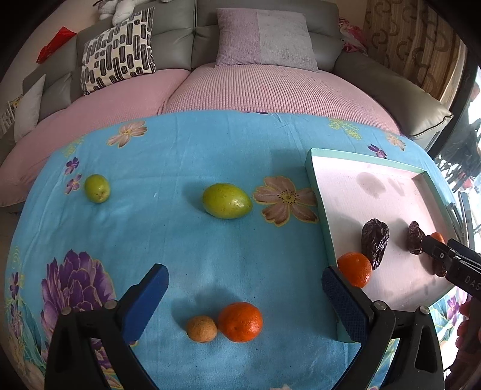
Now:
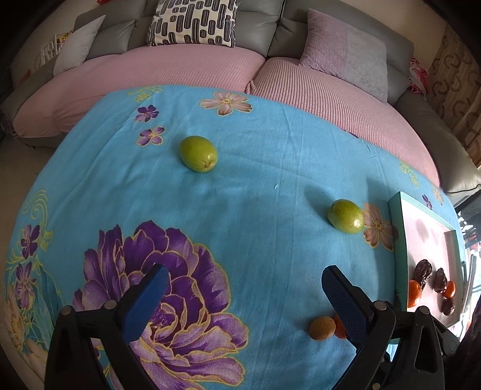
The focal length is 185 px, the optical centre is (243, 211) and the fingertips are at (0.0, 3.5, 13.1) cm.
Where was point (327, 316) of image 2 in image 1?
[206, 315]
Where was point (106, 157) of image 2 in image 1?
[48, 209]
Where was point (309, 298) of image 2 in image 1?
[186, 297]
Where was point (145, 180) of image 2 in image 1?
[69, 220]
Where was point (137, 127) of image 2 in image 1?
[65, 180]
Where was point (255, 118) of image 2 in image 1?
[147, 138]
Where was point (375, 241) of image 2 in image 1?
[284, 217]
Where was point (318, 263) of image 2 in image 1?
[191, 259]
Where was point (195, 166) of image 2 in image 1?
[94, 199]
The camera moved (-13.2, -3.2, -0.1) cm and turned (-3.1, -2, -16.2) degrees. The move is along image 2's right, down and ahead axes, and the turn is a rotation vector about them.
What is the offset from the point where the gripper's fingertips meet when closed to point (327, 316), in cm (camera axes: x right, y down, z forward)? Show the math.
In image 1: (206, 315)
Lens distortion: too large to triangulate
Depth by eye ~ 14.2 cm
Right of the camera ~ 8.0 cm
Down from the camera ~ 10.0 cm
Offset = (right, down, depth) - fingertips = (8.0, 10.0, 14.2) - (0.0, 3.5, 13.1) = (8.0, 6.5, 1.1) cm
Between the fingers? no
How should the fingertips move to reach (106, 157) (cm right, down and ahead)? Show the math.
In image 1: (48, 209)
Lens distortion: too large to triangulate
Depth by eye ~ 19.3 cm
Right of the camera ~ -18.8 cm
Down from the camera ~ -7.5 cm
Offset = (right, down, depth) - fingertips = (-18.8, -7.5, 19.3) - (0.0, 3.5, 13.1) = (-18.8, -11.0, 6.2) cm
Between the fingers? no
